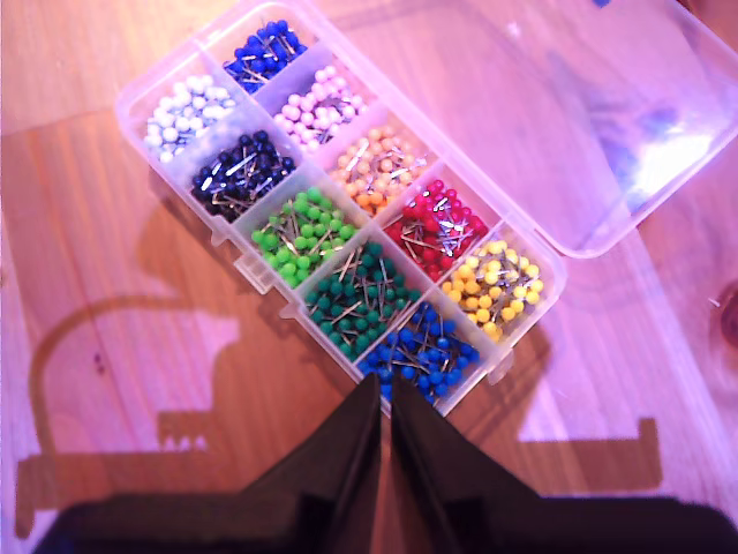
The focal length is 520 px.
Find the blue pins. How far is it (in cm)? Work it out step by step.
Location: (421, 352)
Edges: (393, 332), (449, 392)
Apparent size = √((449 − 393)² + (392 − 332)²) = 82 px
True size ≈ 2.3 cm
Distance = focal length × true size / apparent size = 520 × 2.3 / 82 = 14.6 cm
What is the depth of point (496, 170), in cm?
16.9
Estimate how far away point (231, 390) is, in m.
0.150
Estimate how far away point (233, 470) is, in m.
0.146
